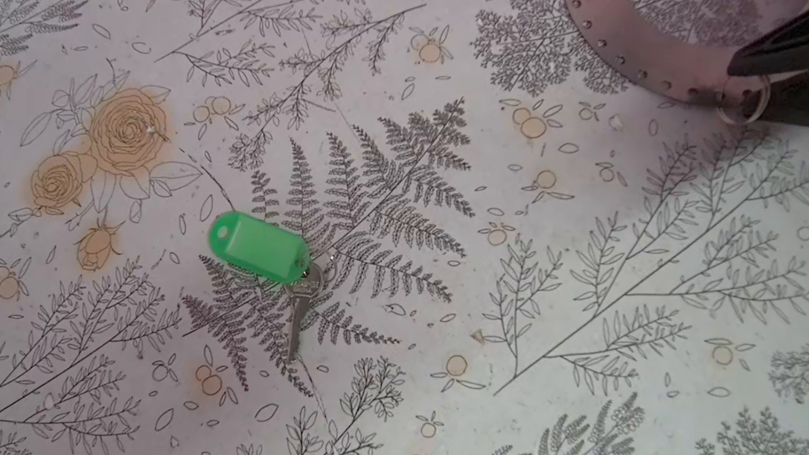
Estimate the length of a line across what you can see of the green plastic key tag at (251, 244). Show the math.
Real span ≈ 4.9 cm
Opposite edges: (210, 228), (308, 267)
Apparent span = √((308 - 210)² + (267 - 228)²) = 105 px
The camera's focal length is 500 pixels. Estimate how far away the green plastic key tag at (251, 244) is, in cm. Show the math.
Distance from the camera = focal length · real span / apparent span = 500 · 4.9 / 105 = 23.3 cm
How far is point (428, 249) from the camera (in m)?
0.224
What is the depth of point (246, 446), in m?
0.212
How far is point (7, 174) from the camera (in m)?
0.249
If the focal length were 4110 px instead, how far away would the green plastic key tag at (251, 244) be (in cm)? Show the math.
Distance from the camera = focal length · real span / apparent span = 4110 · 4.9 / 105 = 191.8 cm
